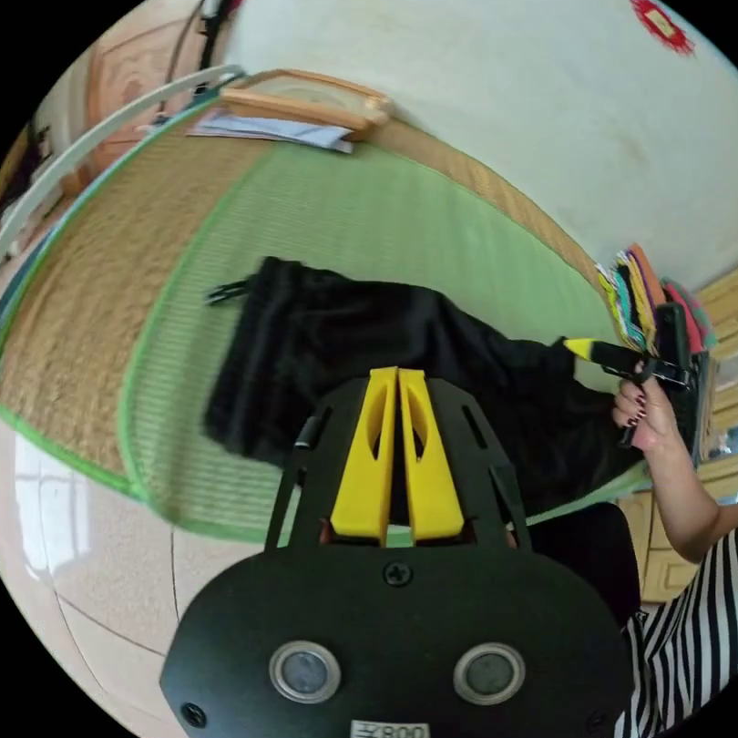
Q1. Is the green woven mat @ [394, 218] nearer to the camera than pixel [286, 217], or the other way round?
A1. pixel [286, 217]

